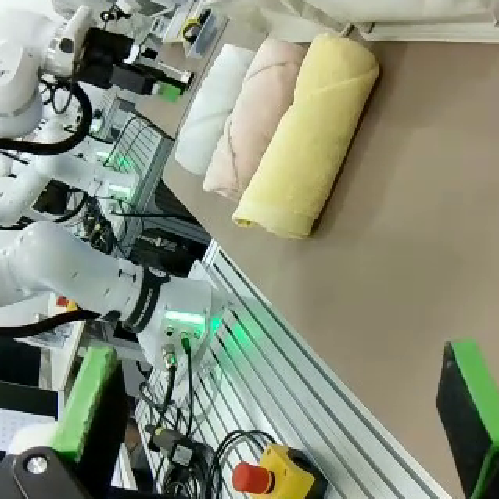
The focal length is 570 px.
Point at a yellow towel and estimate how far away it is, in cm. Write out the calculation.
Location: (285, 196)
Edge pixels: (269, 230), (355, 42)
Size in pixels = √((355 − 269)² + (230 − 42)²) = 207 px
Actual size ≈ 20.8 cm
Distance = focal length × actual size / size in pixels = 570 × 20.8 / 207 = 57.3 cm
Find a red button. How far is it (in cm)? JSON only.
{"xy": [251, 479], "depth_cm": 62.9}
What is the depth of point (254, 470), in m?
0.637
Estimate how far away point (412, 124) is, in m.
0.517
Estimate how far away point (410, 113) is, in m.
0.522
